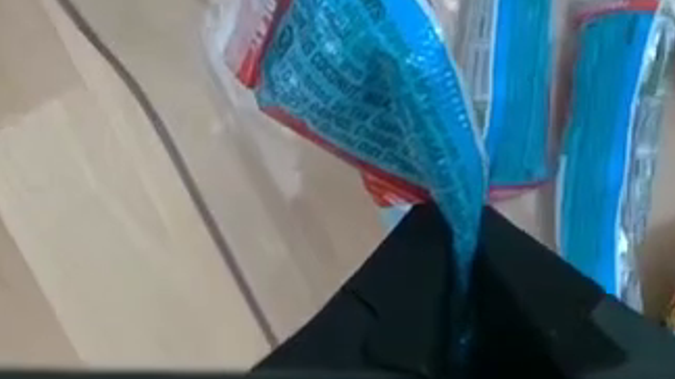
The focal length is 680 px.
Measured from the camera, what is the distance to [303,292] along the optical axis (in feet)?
0.79

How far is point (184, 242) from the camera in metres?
0.24

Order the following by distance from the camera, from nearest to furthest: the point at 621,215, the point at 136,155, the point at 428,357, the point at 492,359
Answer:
the point at 428,357 < the point at 492,359 < the point at 621,215 < the point at 136,155

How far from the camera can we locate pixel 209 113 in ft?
0.78

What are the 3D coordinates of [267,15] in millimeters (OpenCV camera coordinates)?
(-11, -27, 103)

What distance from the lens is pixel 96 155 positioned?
24.0cm

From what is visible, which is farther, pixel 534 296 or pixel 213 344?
pixel 213 344

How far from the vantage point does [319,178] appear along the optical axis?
24.0 centimetres

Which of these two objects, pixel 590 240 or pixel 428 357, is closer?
pixel 428 357

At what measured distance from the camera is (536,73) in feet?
0.72

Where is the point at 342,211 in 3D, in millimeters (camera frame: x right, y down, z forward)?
(2, 7, 240)

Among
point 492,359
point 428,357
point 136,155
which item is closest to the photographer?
point 428,357

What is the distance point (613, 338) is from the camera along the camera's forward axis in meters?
0.06

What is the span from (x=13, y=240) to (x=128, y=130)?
5.4 cm

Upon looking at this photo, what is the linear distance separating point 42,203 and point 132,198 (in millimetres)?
30

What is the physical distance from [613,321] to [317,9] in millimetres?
58

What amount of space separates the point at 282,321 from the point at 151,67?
0.10 metres

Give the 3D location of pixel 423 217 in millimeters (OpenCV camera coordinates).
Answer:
(13, 4, 98)

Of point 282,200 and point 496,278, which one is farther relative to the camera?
point 282,200

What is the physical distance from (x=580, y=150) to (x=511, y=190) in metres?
0.03

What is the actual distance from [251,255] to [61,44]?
99mm

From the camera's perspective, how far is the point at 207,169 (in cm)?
24.0

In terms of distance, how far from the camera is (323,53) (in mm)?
97
